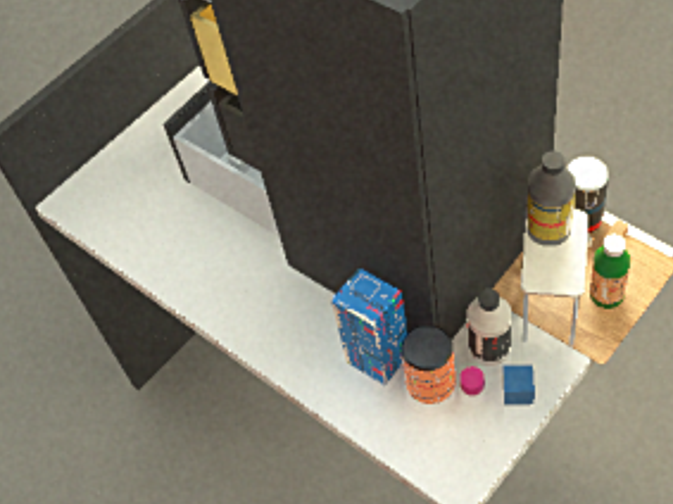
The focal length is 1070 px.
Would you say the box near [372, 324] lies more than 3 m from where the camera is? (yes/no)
no
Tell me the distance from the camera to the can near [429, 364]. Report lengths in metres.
1.48 m
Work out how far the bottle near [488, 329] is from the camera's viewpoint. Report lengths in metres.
1.51 m
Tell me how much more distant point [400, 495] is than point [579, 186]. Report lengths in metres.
0.60 m
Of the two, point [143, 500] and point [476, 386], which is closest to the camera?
point [476, 386]
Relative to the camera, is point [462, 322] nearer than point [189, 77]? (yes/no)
yes
